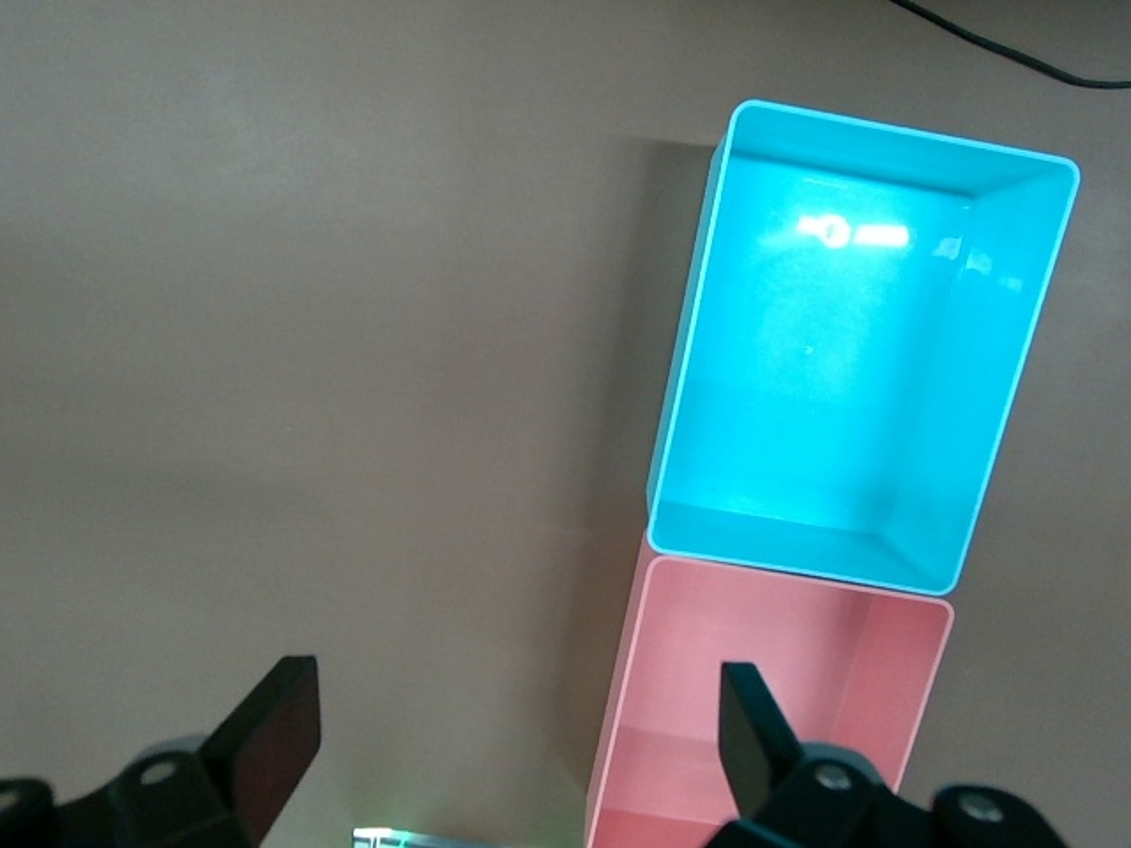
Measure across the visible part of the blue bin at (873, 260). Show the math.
Physical size ≈ 32.2 cm
Edges: (814, 575), (903, 130)
Apparent size = √((903 − 814)² + (575 − 130)²) = 454 px
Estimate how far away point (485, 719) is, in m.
0.650
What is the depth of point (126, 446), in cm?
59.4
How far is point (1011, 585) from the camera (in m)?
0.623
